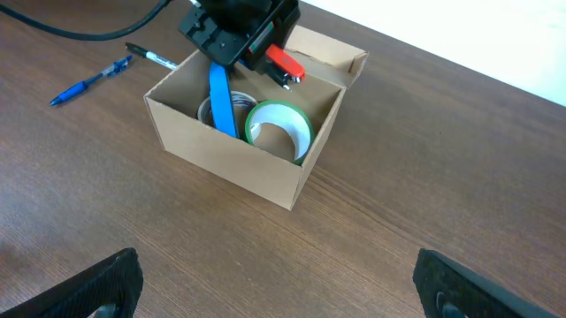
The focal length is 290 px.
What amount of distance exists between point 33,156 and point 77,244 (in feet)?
0.486

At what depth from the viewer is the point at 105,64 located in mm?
480

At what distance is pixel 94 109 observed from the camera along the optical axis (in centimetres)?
42.4

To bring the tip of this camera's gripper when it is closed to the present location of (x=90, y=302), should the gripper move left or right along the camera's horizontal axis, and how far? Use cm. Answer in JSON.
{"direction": "left", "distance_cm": 4.7}

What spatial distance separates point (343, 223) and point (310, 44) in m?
0.294

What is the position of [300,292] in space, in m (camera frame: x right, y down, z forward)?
(0.021, 0.146, 0.309)

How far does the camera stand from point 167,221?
34.0 centimetres

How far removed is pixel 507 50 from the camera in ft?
1.717

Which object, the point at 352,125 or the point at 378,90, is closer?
the point at 352,125

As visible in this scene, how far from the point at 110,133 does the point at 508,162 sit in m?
0.596

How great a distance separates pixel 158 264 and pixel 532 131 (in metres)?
0.615

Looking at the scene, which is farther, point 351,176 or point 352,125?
point 352,125

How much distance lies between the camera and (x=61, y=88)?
1.444ft

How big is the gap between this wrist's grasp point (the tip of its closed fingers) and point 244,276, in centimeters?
24.2

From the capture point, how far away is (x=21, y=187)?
1.133 ft

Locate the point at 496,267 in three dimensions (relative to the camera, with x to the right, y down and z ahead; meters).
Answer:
(0.263, 0.133, 0.346)

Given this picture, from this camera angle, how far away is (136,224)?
1.096 ft

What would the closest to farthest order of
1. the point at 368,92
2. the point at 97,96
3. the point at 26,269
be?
the point at 26,269 → the point at 97,96 → the point at 368,92

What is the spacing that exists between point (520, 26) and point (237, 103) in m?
0.505

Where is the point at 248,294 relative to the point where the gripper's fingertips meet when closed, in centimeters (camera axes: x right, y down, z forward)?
(-3.4, 11.1, 20.9)

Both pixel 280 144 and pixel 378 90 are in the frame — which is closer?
pixel 280 144

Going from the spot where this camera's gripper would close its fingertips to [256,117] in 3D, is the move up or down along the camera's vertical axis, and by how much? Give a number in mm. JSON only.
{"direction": "up", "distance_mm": 87}

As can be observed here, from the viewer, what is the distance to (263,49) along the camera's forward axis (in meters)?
0.255

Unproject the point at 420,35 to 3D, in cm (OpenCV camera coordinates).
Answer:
(28.5, -24.9, 58.0)

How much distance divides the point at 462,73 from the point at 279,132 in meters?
0.410

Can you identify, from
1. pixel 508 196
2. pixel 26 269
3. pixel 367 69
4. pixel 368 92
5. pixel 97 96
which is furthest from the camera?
pixel 367 69

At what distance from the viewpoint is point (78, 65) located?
47.1cm
